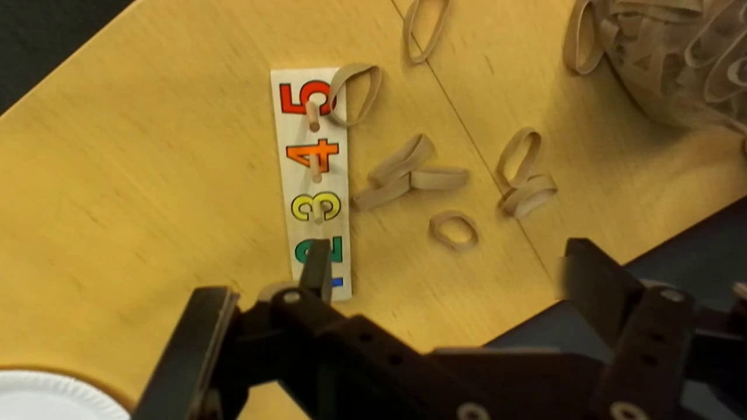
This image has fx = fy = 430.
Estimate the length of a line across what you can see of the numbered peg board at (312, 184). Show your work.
True size ≈ 5.2 cm
Edge pixels: (283, 187), (347, 181)
Size in the image = √((347 − 283)² + (187 − 181)²) = 64 px
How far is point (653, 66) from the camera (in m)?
0.276
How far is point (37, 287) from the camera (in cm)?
36.9
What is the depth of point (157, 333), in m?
0.410
